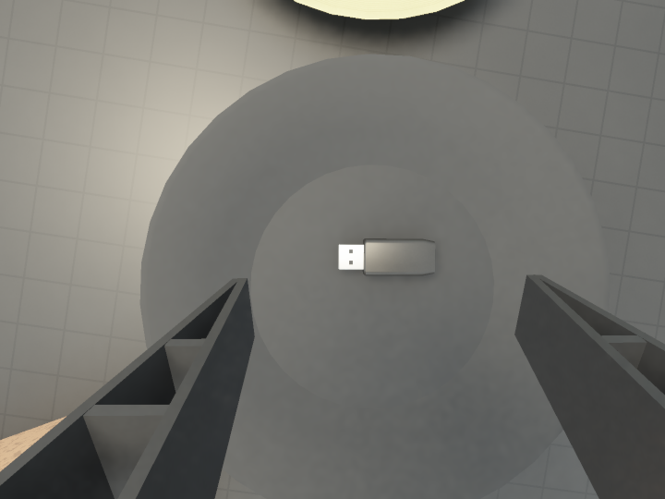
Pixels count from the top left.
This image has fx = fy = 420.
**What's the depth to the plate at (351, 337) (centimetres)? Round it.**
21 centimeters

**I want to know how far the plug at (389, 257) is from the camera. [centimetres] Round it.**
20 centimeters

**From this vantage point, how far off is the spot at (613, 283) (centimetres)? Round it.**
22 centimeters

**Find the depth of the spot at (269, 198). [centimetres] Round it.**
20 centimeters

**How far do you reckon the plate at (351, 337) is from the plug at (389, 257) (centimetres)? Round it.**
4 centimeters

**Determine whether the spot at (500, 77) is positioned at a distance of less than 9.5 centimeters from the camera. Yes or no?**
no

